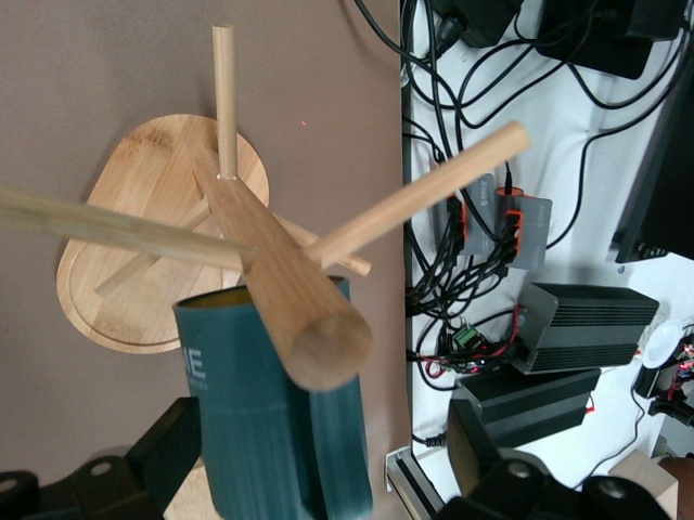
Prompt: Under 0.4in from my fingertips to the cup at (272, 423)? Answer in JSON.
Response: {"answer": false}

